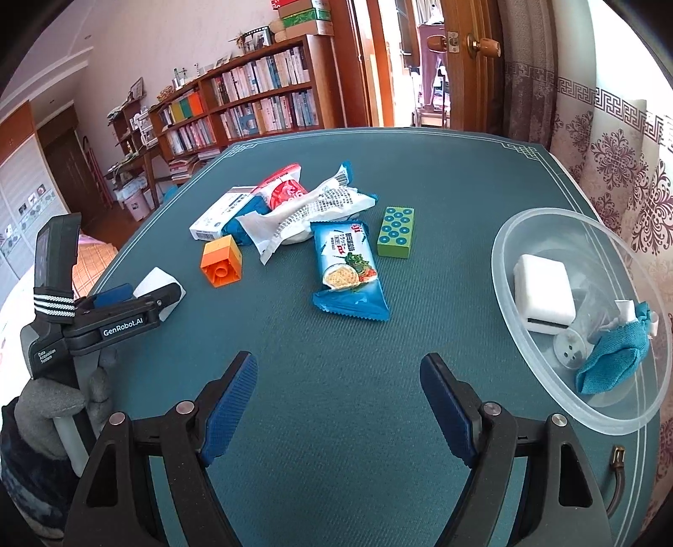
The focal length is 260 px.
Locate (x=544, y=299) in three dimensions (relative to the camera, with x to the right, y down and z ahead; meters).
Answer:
(0.147, 0.010, 0.141)

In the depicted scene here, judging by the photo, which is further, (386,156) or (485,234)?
(386,156)

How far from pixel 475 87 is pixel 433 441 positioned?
0.741m

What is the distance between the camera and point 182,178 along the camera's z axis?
5.713 feet

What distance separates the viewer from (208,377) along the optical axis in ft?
0.591

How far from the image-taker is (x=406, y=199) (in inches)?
11.30

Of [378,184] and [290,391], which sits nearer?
[290,391]

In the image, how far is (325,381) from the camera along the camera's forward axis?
16.7 cm

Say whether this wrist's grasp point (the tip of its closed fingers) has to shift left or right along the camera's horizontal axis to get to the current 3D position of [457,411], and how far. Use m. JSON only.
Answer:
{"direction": "right", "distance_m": 0.038}

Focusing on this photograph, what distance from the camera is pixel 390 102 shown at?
74.77 inches

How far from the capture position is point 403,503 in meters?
0.105

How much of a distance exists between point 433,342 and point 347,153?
13.90 inches

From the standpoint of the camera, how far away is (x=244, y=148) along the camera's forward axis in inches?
21.57

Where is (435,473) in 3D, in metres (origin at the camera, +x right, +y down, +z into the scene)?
(0.057, 0.109, 0.113)

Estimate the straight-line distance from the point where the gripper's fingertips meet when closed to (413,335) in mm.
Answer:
71

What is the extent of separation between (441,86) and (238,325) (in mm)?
2842

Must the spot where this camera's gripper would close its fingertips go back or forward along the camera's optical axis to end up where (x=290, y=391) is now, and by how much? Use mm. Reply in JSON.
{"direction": "forward", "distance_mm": 36}

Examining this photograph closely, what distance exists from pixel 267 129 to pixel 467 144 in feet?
4.218

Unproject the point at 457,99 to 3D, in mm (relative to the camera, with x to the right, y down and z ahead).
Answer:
(275, -427, 432)

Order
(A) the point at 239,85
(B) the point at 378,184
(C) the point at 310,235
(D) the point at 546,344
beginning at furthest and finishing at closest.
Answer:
(A) the point at 239,85
(B) the point at 378,184
(C) the point at 310,235
(D) the point at 546,344

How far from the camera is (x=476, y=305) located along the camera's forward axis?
182 mm

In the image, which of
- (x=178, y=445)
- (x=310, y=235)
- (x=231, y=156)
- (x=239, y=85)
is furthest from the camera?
(x=239, y=85)

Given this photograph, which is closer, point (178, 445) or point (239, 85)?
point (178, 445)

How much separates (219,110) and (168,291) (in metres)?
1.617

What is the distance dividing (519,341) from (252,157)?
55.4 cm

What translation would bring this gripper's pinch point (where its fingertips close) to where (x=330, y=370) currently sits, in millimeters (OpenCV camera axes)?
(-6, 22, 42)

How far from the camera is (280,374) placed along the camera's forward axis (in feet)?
0.575
